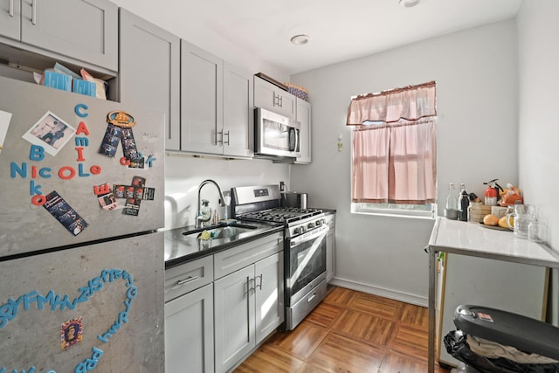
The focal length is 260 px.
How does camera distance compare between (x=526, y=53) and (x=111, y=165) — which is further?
(x=526, y=53)

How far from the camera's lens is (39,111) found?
2.86 feet

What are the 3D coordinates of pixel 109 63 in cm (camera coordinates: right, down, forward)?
(-89, -64, 134)

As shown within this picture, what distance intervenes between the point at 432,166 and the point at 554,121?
1.22m

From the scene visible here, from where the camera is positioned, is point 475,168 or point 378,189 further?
point 378,189

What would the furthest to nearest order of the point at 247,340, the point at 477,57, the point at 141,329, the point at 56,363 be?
the point at 477,57 → the point at 247,340 → the point at 141,329 → the point at 56,363

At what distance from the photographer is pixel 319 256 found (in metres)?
2.71

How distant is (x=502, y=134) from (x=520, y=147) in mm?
191

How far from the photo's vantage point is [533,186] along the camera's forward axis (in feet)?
5.81

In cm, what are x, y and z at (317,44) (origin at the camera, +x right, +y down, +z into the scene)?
(39, -147, 266)

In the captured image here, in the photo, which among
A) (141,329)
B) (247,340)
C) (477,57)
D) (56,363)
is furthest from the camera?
(477,57)

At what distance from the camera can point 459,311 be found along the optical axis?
1.29 metres

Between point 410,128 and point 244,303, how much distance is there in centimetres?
234

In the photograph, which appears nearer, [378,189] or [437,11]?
[437,11]

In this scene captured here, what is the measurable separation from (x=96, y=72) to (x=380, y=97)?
101 inches

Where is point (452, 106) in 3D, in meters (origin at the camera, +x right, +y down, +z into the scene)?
(1.68, -0.78, 2.51)

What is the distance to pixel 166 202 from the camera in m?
2.00

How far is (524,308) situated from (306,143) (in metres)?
2.37

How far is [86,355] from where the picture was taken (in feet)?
3.21

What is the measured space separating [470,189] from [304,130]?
1816mm

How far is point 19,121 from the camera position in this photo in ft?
2.73

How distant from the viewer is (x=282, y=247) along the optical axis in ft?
7.23

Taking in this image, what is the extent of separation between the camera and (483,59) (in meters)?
2.36
